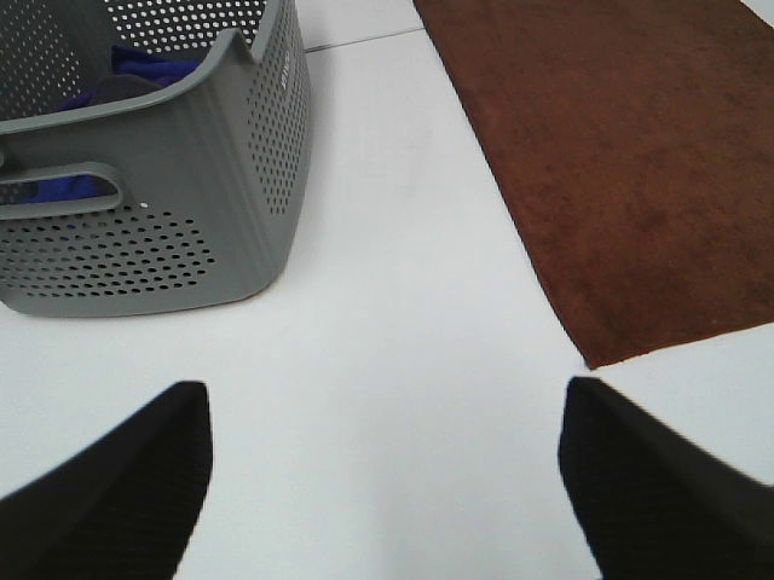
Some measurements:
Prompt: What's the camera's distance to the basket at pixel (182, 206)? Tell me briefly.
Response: Roughly 0.377 meters from the viewpoint.

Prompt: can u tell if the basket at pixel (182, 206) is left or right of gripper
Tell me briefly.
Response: Left, as far as I can tell.

